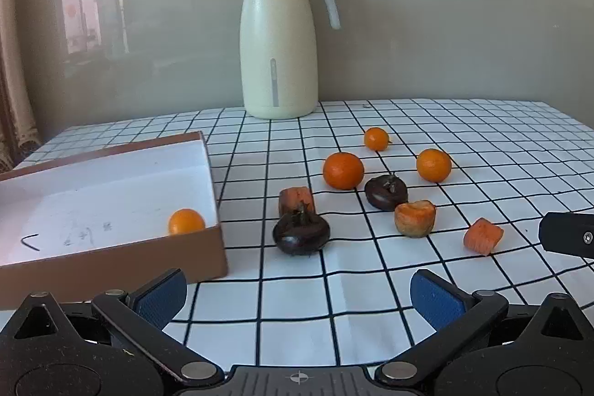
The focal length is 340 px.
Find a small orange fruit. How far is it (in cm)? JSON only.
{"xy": [344, 171], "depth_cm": 33.9}
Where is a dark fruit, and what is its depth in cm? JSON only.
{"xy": [385, 192], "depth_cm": 31.0}
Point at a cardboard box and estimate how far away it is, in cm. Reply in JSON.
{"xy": [94, 213], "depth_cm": 32.4}
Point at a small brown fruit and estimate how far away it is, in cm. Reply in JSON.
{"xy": [415, 217], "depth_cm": 27.1}
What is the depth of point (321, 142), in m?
0.47
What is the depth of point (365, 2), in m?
0.58
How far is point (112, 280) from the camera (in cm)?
21.7
